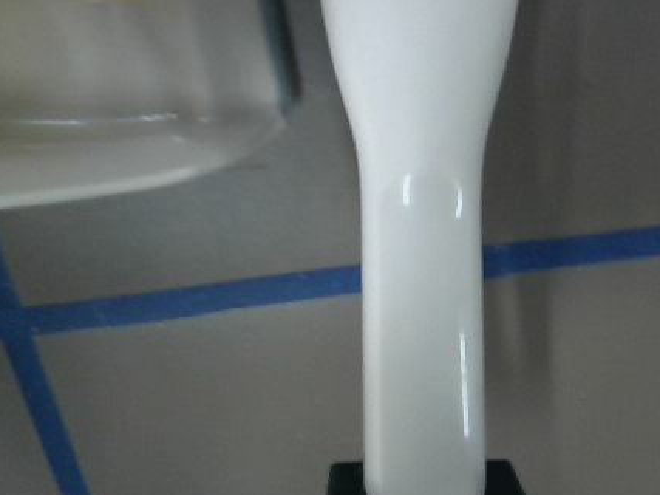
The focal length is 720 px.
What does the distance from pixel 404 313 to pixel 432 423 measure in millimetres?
22

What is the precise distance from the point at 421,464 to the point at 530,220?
0.309ft

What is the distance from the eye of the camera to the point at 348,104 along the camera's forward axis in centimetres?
14.4

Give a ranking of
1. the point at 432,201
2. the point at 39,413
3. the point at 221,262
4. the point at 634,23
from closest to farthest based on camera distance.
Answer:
the point at 432,201, the point at 634,23, the point at 221,262, the point at 39,413

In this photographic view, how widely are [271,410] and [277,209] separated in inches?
2.76

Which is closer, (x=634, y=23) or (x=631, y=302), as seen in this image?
(x=634, y=23)

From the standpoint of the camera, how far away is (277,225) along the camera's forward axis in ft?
0.688

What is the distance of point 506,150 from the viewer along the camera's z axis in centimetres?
19.9

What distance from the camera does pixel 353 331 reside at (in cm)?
22.3

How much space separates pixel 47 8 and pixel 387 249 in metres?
0.114

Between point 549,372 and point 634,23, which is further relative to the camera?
point 549,372

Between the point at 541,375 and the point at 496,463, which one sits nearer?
the point at 496,463

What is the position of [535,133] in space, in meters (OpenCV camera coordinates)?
(0.057, -0.032, 0.197)

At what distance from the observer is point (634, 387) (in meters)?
0.229

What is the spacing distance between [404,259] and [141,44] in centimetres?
9.8

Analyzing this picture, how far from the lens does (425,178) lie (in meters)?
0.139

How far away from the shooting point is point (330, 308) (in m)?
0.220

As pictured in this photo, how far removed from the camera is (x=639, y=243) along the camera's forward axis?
209mm

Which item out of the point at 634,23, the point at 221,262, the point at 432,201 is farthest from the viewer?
the point at 221,262

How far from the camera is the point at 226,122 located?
19.8 cm

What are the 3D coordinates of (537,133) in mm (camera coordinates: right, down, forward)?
(57, -32, 197)

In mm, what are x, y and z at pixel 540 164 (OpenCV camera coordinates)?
(59, -23, 200)

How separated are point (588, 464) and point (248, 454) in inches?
4.57
